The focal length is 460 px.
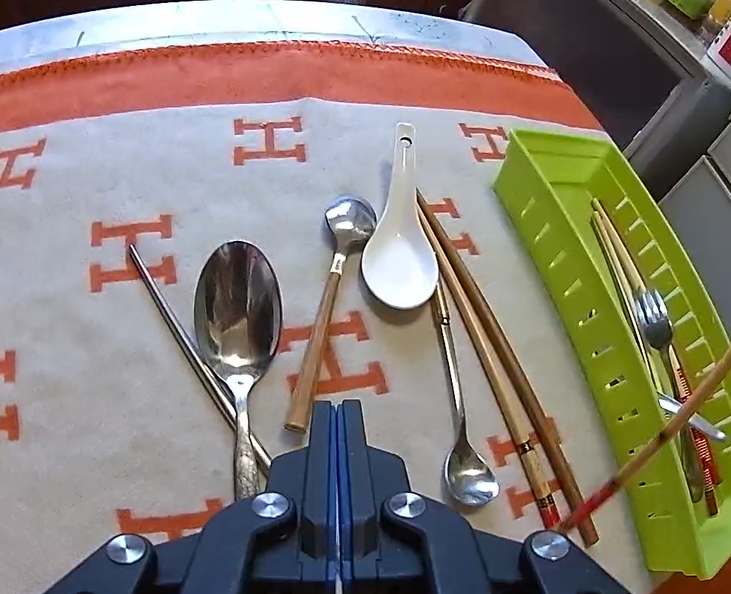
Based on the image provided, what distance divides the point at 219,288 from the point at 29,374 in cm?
10.2

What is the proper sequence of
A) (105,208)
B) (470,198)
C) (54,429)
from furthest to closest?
1. (470,198)
2. (105,208)
3. (54,429)

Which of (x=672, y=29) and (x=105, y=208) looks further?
(x=672, y=29)

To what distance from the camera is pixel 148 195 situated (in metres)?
0.23

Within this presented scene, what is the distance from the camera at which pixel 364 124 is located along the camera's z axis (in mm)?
307

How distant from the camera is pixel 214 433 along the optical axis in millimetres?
181

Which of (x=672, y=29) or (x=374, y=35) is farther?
(x=672, y=29)

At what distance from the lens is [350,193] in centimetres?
27.0

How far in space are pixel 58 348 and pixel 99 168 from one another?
117mm

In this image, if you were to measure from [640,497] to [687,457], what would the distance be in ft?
0.22

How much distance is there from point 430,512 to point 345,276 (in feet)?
0.55

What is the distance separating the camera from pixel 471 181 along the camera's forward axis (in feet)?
1.00

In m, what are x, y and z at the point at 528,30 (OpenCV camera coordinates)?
(0.355, -0.558, 0.804)

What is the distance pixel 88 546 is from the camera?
14.0 centimetres

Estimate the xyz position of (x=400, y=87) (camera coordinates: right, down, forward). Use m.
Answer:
(0.031, -0.171, 0.346)

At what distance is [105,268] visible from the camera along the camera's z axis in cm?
20.3

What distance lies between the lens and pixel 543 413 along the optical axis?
0.22 m

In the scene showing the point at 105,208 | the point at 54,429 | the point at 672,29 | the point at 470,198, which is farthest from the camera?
the point at 672,29

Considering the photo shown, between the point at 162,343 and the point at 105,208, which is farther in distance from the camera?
the point at 105,208

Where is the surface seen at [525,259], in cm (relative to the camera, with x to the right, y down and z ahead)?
(10.4, -2.4, 28.2)

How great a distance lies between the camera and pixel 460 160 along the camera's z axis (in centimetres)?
31.6

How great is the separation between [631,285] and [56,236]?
1.236 ft

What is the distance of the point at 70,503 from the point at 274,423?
0.323ft
